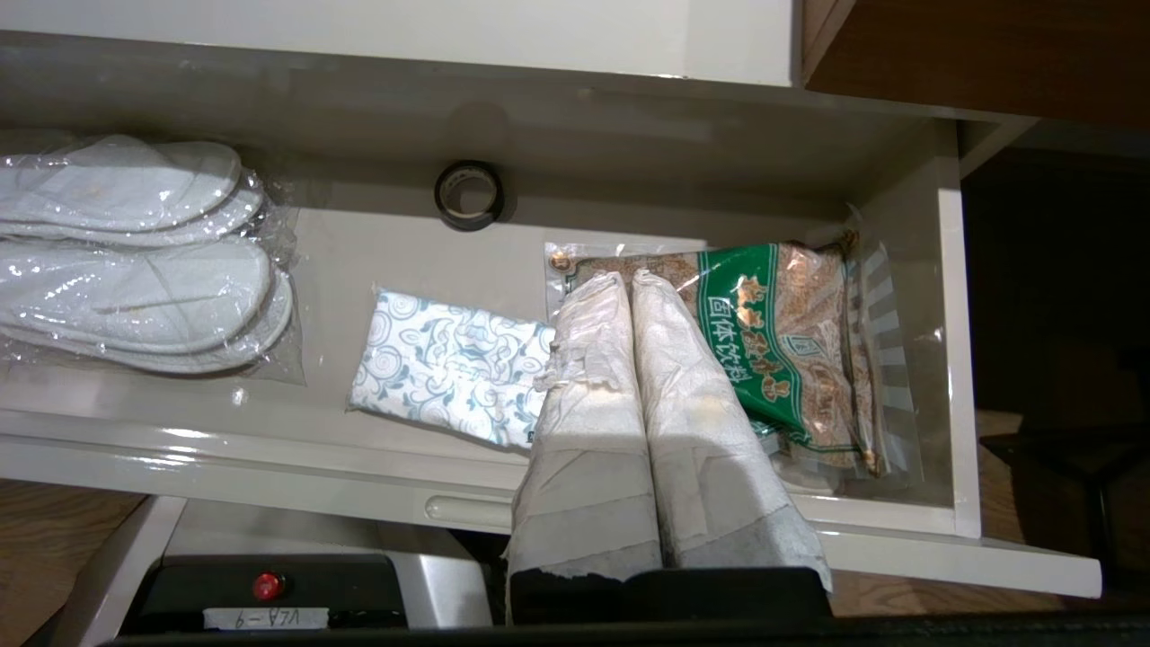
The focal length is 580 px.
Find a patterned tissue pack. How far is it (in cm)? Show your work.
Position in the image: (450, 364)
Opposite edges: (366, 343), (535, 389)
Span in the image = sqrt((535 - 366)^2 + (389 - 343)^2) = 175 px
True span ≈ 14.8 cm
Depth = focal length * true span / span in the image = 580 * 14.8 / 175 = 49.1 cm
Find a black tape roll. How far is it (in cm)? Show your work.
Position in the image: (470, 192)
Opposite edges: (456, 164), (482, 227)
Span in the image = sqrt((482 - 456)^2 + (227 - 164)^2) = 68 px
True span ≈ 6.5 cm
Depth = focal length * true span / span in the image = 580 * 6.5 / 68 = 55.4 cm
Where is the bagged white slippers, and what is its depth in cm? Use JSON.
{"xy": [135, 259], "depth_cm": 49.8}
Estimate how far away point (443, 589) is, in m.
0.61
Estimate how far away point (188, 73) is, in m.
0.41
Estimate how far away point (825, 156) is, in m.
0.45
